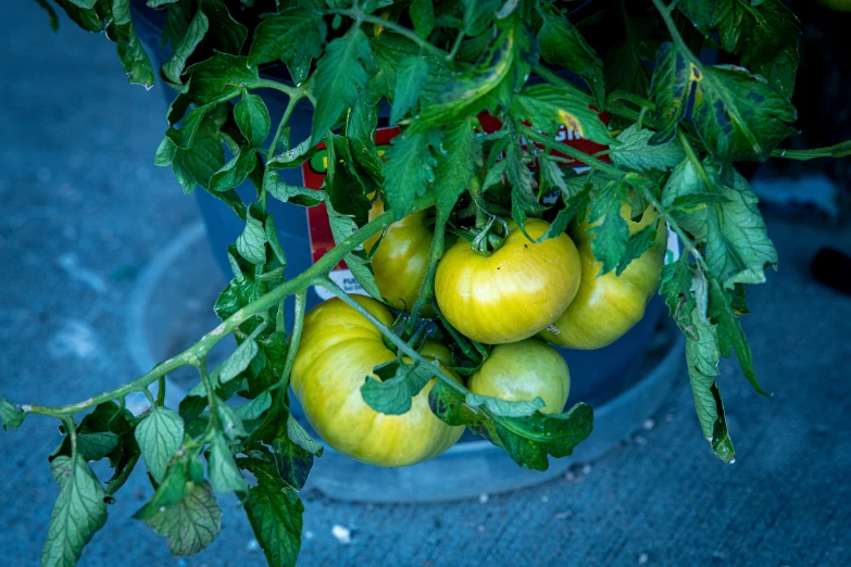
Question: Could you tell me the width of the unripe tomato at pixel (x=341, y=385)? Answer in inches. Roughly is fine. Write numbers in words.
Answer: Four inches

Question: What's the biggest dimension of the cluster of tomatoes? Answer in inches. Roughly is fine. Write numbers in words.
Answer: Eight inches

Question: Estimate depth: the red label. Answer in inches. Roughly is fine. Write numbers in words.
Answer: Twenty-seven inches

